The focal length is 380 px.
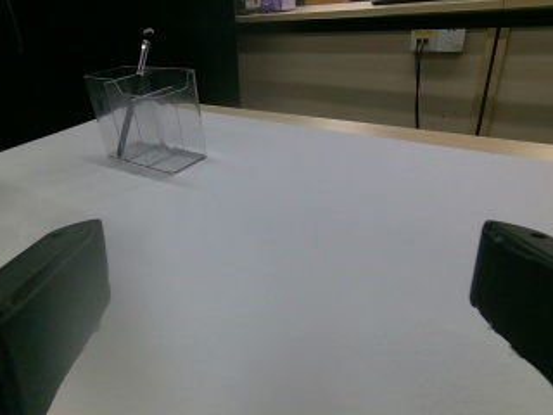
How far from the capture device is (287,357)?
0.645 feet

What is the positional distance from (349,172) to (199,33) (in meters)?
0.993

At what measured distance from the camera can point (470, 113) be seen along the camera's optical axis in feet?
4.547

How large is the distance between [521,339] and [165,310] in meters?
0.198

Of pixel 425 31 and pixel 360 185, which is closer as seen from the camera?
pixel 360 185

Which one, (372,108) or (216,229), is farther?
(372,108)

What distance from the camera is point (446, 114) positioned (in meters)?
1.427

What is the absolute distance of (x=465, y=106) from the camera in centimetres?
138.3

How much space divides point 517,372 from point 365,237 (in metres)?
0.125

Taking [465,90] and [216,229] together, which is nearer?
[216,229]

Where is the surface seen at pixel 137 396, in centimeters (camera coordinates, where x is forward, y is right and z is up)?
(18.1, -6.9, -9.4)

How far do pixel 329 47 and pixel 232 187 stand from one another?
1.336 m

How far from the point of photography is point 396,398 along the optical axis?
0.570 feet

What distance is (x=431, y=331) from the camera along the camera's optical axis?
0.673 feet

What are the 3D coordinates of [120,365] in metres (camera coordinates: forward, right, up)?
(0.197, -0.085, -0.085)

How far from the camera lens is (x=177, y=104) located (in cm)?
38.6

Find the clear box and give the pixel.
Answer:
(149, 118)

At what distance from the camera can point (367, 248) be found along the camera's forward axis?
10.71 inches
